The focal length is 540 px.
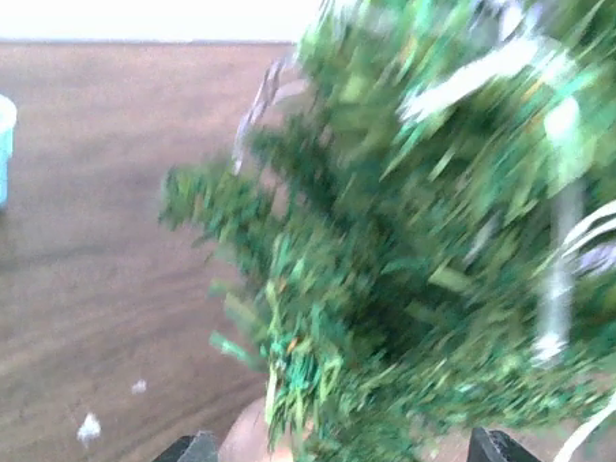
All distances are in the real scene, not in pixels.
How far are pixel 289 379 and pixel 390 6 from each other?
0.099 metres

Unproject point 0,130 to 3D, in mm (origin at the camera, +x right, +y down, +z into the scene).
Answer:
(-211, -69, 384)

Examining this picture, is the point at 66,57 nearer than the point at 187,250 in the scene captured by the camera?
No

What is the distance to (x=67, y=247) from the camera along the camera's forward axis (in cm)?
43.7

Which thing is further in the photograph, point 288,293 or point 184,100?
point 184,100

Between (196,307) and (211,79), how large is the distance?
354 mm

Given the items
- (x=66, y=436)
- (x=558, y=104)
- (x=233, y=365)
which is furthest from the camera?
(x=233, y=365)

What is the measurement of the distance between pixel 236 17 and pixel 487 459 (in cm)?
81.5

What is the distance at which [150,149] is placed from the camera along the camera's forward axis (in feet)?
1.824

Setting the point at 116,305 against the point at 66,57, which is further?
the point at 66,57

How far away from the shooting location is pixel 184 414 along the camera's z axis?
37.1cm

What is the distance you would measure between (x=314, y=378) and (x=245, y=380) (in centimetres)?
27.1

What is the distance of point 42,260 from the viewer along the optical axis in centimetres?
42.1

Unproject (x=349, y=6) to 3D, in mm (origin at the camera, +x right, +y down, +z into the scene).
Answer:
(11, -60, 146)

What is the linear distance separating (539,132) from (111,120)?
1.728ft

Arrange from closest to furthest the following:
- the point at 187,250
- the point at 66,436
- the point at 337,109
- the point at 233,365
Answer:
1. the point at 337,109
2. the point at 66,436
3. the point at 233,365
4. the point at 187,250

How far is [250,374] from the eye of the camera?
1.349 feet

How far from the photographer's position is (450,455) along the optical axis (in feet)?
1.369

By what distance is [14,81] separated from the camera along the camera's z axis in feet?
1.832

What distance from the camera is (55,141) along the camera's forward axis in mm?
517

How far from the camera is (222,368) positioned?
0.406 meters

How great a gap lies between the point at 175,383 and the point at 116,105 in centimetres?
33.3

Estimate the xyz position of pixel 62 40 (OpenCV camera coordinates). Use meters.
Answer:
(-0.279, -0.216, 0.639)
